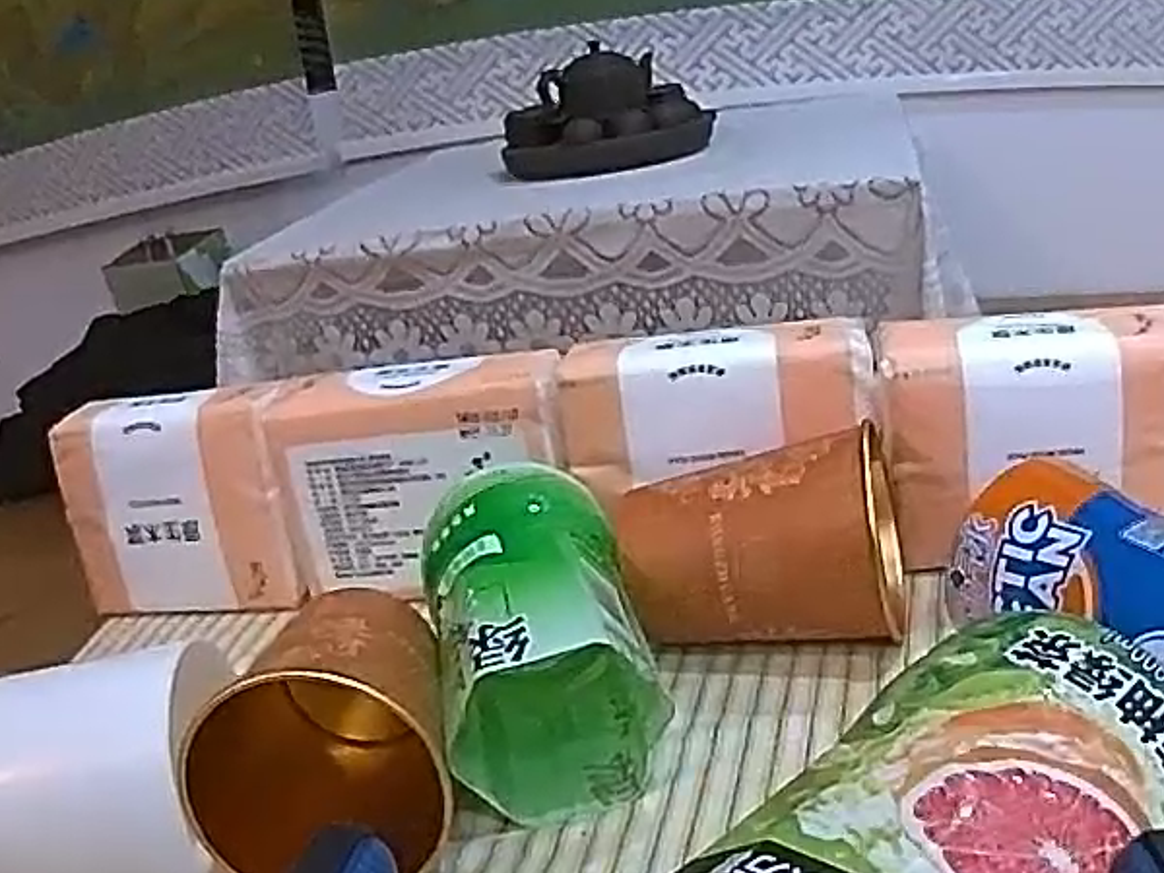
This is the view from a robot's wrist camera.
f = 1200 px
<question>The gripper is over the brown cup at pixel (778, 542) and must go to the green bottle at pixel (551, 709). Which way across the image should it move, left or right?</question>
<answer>Left.</answer>
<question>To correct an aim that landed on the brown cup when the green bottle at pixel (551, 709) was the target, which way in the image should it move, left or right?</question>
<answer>Left.</answer>
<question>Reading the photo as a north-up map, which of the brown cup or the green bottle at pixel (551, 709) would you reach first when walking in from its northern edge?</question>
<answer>The brown cup.</answer>
